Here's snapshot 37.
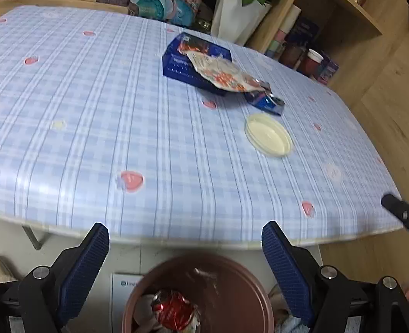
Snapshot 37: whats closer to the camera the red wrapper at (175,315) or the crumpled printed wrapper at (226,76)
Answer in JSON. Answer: {"estimate": "crumpled printed wrapper"}
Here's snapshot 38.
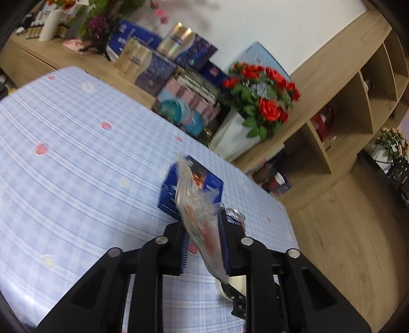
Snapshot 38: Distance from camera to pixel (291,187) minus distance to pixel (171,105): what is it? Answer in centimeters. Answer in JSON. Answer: {"estimate_cm": 37.1}
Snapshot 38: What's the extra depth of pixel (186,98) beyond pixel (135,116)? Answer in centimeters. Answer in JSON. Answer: {"estimate_cm": 7.6}
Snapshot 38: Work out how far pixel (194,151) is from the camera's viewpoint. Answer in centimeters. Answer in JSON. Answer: {"estimate_cm": 48.3}
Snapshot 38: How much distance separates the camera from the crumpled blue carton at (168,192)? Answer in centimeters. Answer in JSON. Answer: {"estimate_cm": 26.1}
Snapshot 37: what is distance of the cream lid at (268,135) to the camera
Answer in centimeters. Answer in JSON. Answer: {"estimate_cm": 39.6}
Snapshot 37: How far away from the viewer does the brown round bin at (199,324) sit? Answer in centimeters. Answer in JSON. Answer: {"estimate_cm": 51.1}
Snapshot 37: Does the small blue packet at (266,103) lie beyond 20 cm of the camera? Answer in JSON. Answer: {"estimate": true}
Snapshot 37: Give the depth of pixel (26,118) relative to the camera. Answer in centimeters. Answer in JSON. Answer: {"estimate_cm": 22.8}
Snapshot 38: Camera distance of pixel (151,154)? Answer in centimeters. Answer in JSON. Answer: {"estimate_cm": 34.2}
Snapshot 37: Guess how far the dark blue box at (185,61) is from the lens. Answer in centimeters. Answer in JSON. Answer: {"estimate_cm": 37.5}
